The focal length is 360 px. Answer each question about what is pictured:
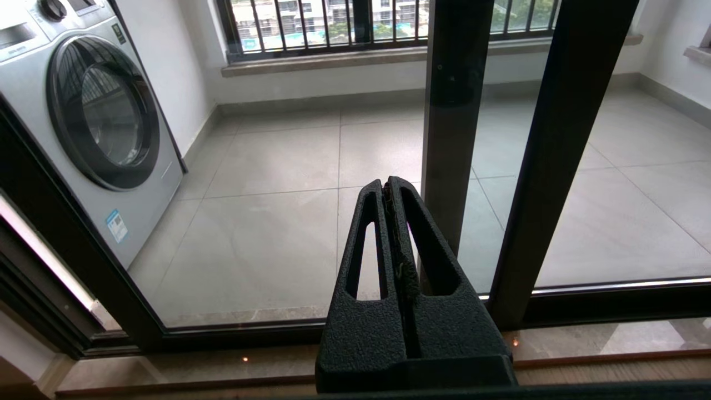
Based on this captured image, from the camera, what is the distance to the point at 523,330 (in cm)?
98.2

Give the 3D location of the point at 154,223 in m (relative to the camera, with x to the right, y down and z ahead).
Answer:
(-0.740, 0.071, 1.306)

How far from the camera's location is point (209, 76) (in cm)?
200.5

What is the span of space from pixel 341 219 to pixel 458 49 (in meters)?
0.97

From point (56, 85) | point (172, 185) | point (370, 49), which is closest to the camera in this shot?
point (56, 85)

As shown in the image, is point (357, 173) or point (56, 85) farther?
point (357, 173)

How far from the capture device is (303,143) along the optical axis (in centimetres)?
189.2

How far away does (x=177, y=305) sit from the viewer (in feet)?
3.81

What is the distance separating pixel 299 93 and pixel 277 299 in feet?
4.63

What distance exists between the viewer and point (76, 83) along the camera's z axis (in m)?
0.96

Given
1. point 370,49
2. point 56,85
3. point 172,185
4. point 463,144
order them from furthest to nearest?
point 370,49 > point 172,185 > point 56,85 > point 463,144

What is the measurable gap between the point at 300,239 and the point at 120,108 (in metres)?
0.74

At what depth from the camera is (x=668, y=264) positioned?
1.15m

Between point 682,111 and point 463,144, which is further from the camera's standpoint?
point 682,111

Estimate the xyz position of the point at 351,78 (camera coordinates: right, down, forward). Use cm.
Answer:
(-2.2, -74.6, 211.7)

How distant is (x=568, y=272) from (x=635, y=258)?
244mm

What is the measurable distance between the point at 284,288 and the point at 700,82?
2.23 m

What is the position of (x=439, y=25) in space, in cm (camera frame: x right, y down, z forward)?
(12.1, -25.9, 51.4)

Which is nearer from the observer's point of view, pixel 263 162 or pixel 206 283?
pixel 206 283

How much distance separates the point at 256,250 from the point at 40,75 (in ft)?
2.58

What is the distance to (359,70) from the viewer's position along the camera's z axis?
2.09m

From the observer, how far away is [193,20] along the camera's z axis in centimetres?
180.7

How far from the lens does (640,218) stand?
131.2cm
